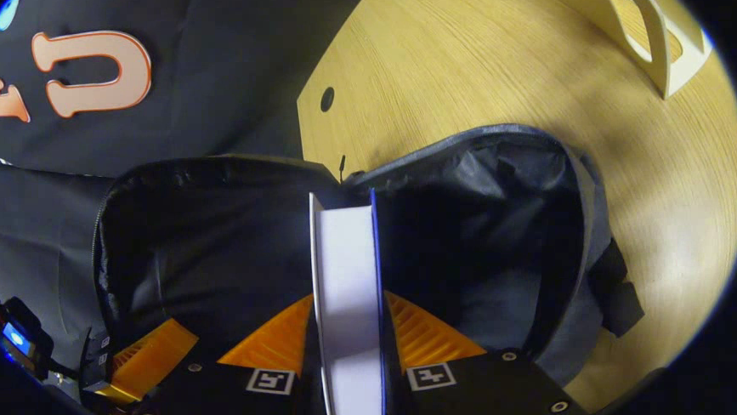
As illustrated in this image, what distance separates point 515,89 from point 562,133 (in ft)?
0.21

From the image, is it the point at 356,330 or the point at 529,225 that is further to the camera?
the point at 529,225

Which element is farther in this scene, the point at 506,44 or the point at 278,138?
the point at 278,138

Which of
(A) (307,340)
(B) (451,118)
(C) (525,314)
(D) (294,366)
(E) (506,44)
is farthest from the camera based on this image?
(B) (451,118)

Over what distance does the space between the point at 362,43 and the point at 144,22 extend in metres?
0.42

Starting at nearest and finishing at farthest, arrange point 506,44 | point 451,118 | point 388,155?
point 506,44
point 451,118
point 388,155

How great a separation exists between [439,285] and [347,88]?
1.278 ft

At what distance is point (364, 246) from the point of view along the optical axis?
0.457ft

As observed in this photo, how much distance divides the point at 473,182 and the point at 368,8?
43.1 cm

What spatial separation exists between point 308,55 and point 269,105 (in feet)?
0.62

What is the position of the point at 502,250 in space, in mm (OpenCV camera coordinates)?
(104, 39, 191)

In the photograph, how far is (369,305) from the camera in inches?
5.16

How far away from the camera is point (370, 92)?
1.248ft

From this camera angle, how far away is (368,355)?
4.85 inches

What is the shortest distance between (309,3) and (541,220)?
0.53m

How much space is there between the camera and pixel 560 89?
0.16 metres

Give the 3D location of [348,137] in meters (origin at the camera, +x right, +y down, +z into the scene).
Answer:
(-0.032, -0.130, 0.432)

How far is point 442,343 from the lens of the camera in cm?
9.7

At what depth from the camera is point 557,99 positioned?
0.16 m

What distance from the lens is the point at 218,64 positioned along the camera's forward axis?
42.8cm

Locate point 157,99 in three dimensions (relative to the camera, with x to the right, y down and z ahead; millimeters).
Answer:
(-477, -271, 435)

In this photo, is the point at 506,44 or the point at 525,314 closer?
the point at 525,314

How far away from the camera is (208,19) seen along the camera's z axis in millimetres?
314
